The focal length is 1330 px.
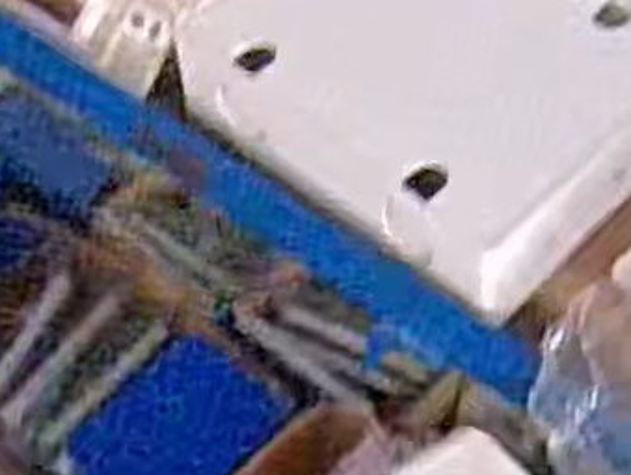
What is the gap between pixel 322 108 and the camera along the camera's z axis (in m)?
0.418

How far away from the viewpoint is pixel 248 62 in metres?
0.404

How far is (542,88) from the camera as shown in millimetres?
405

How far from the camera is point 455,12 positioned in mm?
426

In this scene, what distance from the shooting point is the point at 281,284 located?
0.972 meters

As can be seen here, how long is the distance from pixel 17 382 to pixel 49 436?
0.047 meters

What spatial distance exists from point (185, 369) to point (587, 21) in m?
0.586

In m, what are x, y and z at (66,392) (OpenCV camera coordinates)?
(-0.167, 0.104, 0.928)

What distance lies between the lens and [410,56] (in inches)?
16.64

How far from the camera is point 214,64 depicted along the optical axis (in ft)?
1.412

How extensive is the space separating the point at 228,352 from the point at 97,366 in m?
0.089

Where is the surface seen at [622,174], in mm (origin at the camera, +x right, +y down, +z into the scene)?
(93, -19, 396)

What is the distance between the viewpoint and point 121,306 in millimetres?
973

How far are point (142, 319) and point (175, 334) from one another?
0.087 ft

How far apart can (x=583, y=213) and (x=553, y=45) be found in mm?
56

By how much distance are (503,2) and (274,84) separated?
0.257ft

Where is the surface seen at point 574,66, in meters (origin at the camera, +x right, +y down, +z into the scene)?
(0.080, -0.053, 0.405)

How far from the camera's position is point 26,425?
0.910 metres
